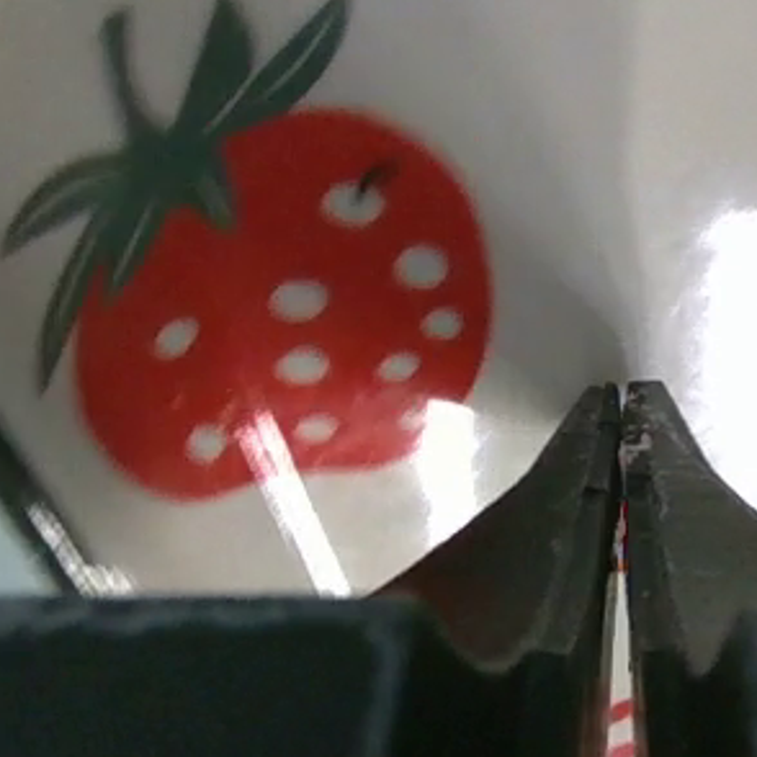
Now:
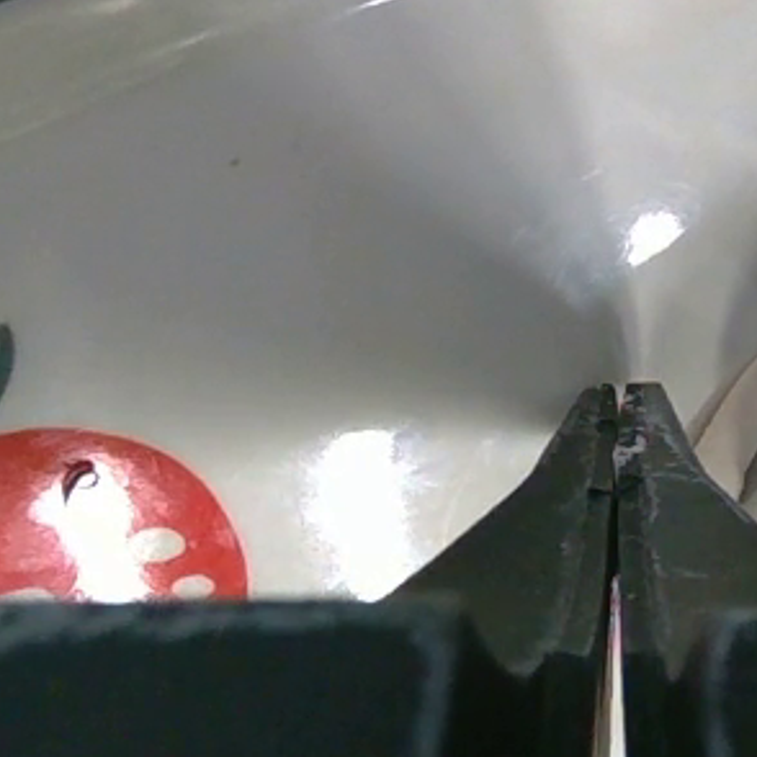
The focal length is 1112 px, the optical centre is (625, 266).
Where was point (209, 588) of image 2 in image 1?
[456, 328]
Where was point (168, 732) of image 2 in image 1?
on the gripper
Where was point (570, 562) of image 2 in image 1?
on the gripper
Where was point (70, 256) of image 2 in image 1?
out of view
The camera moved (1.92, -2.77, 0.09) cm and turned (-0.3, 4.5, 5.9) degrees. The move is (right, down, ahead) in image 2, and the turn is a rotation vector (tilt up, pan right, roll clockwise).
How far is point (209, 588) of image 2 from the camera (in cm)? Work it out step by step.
Same point in image 1: (456, 328)
Lens distortion: small
Without the rotation = (456, 328) rotated by (0.3, -4.5, -5.9) degrees = (373, 345)
Disparity in y = 345 − 588 = -243 px
Pixels from centre = 345 − 266 = 79 px
Depth = (focal length × move down − pixels from centre × move ahead) / disparity = (1112 × (-2.77) − 79 × 0.09) / (-243) = (-3080.24 − 7.11) / (-243) = -3087.35 / (-243) = 12.7 cm
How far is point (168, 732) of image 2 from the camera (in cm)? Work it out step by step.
Same point in image 1: it moves with the camera, so can't triangulate
Estimated depth ≈ 3.2 cm
